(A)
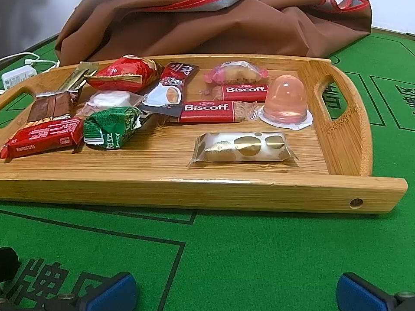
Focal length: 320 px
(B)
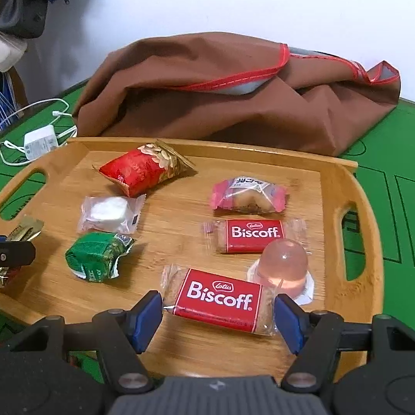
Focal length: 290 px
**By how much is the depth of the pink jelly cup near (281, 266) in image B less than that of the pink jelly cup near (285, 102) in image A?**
7.3 centimetres

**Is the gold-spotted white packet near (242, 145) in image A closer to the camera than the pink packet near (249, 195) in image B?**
yes

